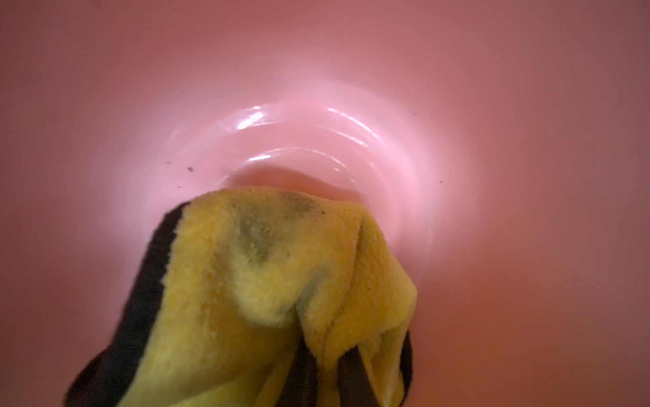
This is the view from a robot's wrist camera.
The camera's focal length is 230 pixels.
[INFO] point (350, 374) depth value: 72 millimetres
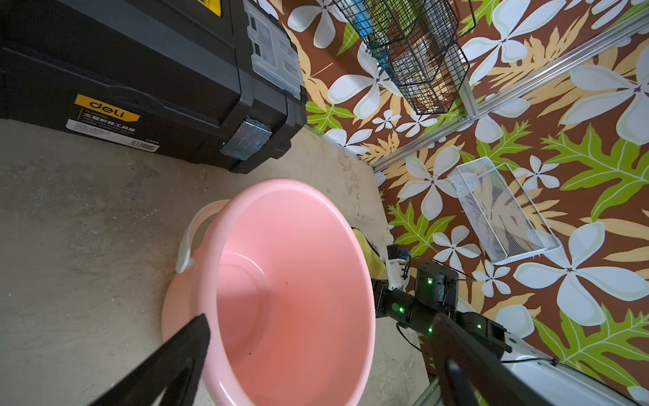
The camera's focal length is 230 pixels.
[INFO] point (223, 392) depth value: 139 millimetres
